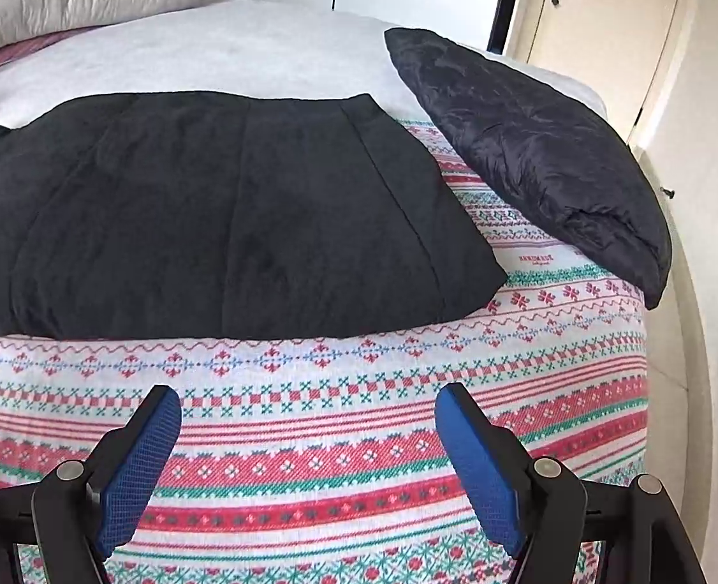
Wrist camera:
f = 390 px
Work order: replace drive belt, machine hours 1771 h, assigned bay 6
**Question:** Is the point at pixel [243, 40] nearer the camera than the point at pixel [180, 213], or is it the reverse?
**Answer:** point at pixel [180, 213]

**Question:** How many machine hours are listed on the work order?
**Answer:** The work order lists 1771 h.

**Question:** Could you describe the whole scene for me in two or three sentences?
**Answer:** The view looks across a bed covered partly by a festive striped cloth and partly by a plain pale one. A wide, flat black fabric item lies in the middle, and a shiny, crumpled dark one rests to the right. Two gripper fingers with blue pads reach in from the bottom, and a pale wall and a light-coloured door are visible on the right.

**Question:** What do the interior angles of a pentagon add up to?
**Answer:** The interior angles of a pentagon add up to 540 degrees.

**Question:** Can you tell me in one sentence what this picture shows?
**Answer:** A gripper with two blue-padded fingers is held over a bed with patterned bedding, where two dark fabric items are lying.

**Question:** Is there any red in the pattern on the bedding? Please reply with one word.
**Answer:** Yes

